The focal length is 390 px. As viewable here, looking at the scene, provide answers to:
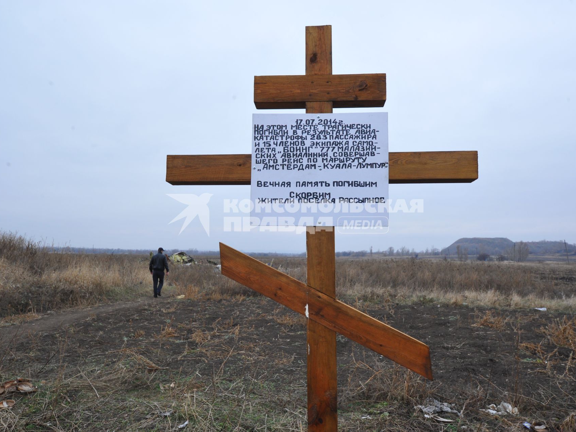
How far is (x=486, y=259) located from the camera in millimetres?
57034

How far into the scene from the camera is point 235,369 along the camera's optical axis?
4.78 m

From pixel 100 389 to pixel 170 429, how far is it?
120 cm

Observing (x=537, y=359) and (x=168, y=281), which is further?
(x=168, y=281)

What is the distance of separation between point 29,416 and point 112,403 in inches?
24.6

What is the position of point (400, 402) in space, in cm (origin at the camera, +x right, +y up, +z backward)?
(108, -178, -366)

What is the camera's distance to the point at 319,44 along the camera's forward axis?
9.06 ft

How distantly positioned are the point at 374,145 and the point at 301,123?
0.53 meters

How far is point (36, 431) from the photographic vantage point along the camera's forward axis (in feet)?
9.83

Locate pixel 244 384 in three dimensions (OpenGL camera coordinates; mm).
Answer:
(-470, -1820, -4172)

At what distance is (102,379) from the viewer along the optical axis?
152 inches

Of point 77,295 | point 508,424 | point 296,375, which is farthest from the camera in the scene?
point 77,295

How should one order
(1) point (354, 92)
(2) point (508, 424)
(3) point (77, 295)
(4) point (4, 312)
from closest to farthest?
(1) point (354, 92), (2) point (508, 424), (4) point (4, 312), (3) point (77, 295)

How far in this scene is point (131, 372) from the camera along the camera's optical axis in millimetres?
4191

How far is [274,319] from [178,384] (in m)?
4.26

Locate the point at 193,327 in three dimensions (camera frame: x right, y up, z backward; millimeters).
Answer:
(-1726, -2042, -7063)

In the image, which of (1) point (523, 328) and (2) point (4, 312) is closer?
(1) point (523, 328)

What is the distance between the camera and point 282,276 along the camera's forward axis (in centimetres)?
256

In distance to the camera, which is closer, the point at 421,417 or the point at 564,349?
the point at 421,417

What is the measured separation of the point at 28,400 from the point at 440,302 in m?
9.22

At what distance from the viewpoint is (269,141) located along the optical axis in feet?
8.92

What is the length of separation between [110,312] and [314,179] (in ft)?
25.7

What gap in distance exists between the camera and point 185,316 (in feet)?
27.3
